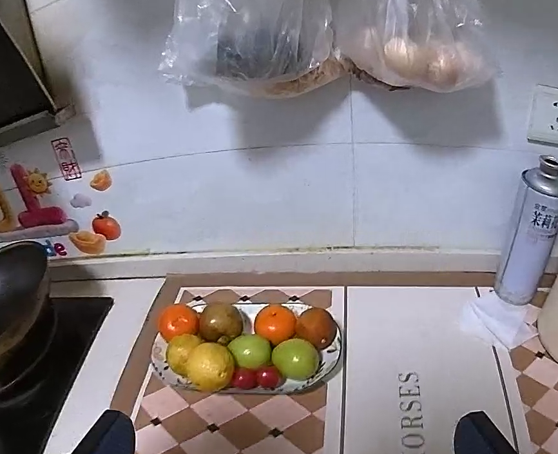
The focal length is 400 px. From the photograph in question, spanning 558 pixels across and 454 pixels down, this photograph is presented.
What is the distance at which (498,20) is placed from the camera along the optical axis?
1.373ft

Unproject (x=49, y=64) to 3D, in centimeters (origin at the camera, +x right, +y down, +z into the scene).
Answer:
(-35.5, -27.3, 51.7)

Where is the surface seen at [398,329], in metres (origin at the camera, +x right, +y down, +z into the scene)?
(0.179, 0.149, 0.562)

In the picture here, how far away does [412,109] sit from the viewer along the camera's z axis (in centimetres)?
51.8

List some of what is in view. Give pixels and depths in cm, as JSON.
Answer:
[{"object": "spray can", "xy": [531, 231], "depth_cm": 49.8}, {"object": "oval patterned plate", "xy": [332, 361], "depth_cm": 50.2}]

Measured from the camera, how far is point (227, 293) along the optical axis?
675 millimetres

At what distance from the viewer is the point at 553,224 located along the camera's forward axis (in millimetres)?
477

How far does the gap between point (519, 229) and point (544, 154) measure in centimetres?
12.9

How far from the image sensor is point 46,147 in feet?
2.000

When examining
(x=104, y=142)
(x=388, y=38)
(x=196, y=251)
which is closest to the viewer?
(x=388, y=38)

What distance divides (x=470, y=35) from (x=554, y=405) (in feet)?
1.572

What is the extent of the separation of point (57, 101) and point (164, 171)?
8.78 inches

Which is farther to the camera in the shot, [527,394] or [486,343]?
[486,343]

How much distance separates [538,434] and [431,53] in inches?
18.67

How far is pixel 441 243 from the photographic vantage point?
638mm

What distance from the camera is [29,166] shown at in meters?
0.632

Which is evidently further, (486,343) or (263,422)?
(486,343)

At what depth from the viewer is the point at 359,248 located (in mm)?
663
